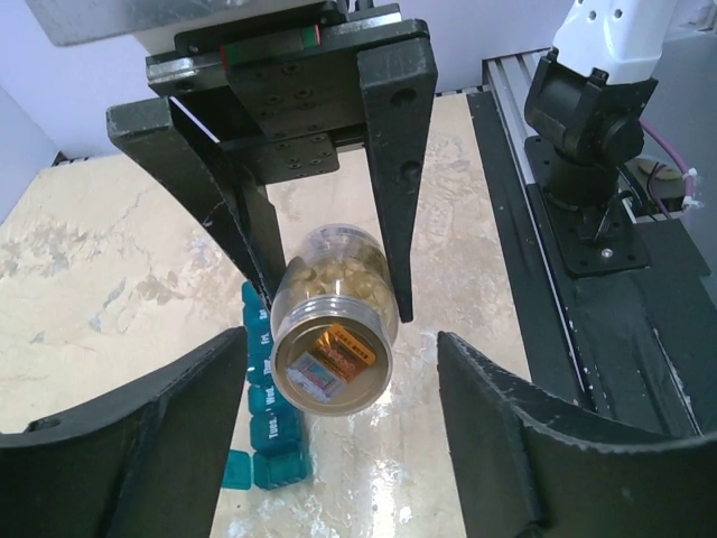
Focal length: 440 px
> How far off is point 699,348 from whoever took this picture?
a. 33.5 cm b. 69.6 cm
a
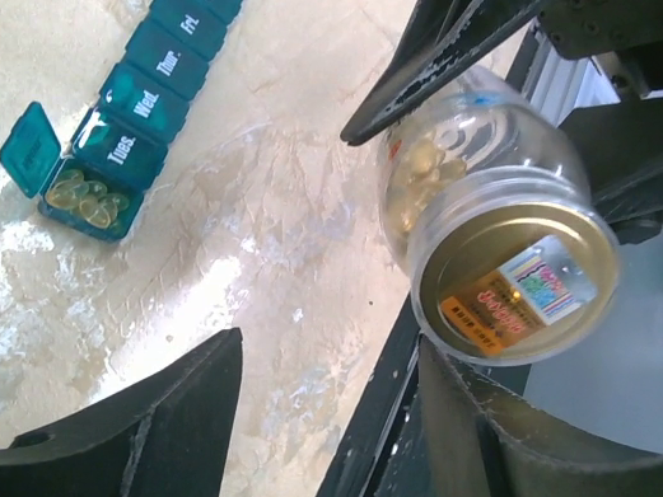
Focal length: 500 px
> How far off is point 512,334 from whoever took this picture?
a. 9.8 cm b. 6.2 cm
a
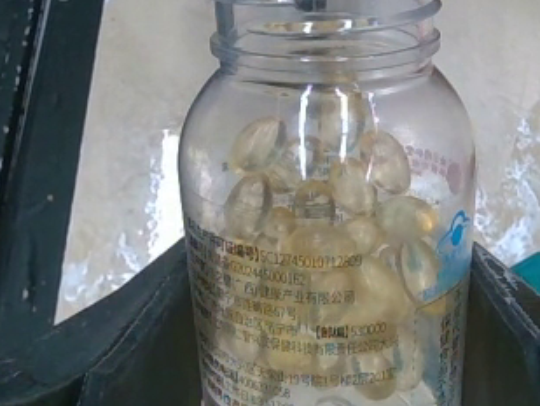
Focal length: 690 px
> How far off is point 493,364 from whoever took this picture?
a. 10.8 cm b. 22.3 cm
a
